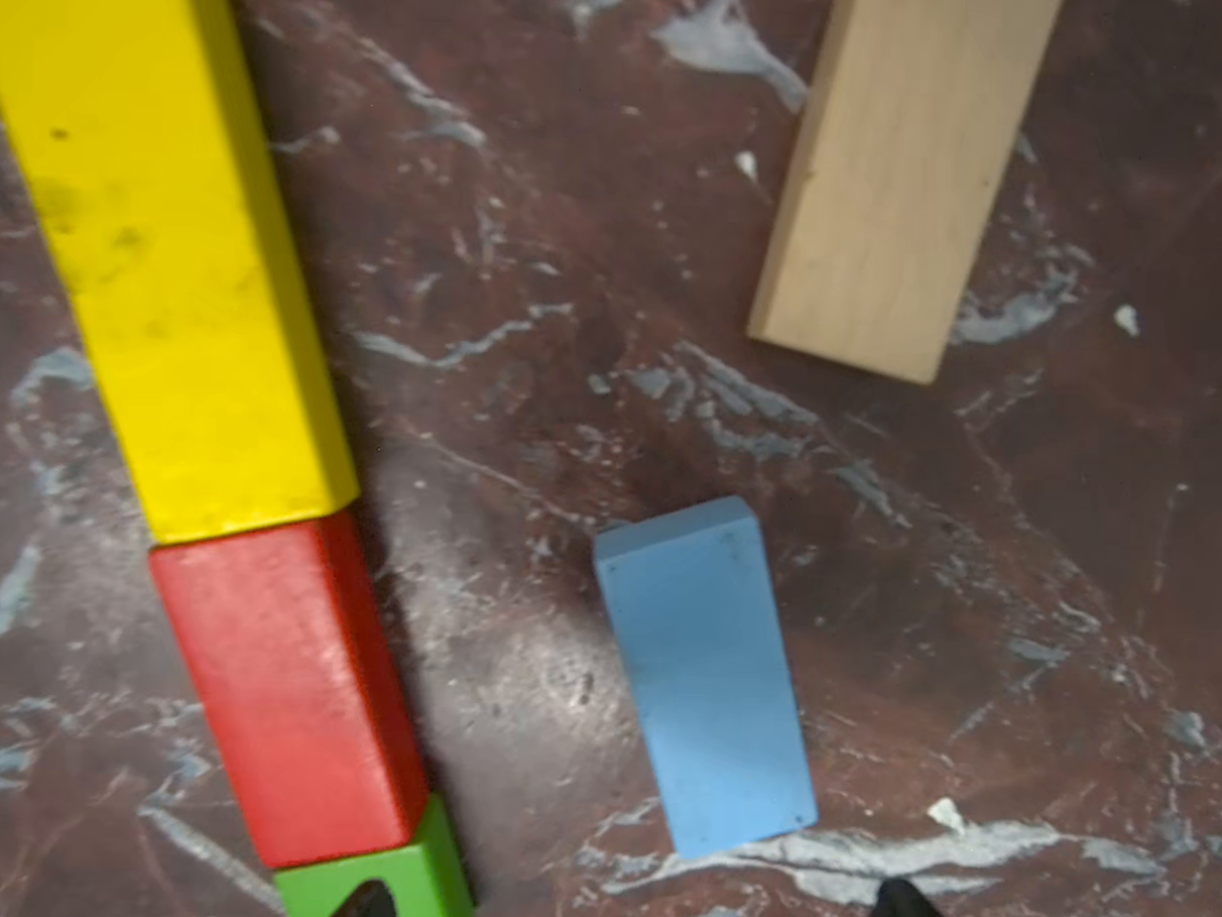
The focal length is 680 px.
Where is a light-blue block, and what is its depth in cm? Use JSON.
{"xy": [705, 680], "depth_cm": 12.3}
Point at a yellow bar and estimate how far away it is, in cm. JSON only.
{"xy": [162, 225], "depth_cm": 9.9}
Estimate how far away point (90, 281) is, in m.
0.101
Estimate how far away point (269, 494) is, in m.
0.110
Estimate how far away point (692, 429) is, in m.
0.127
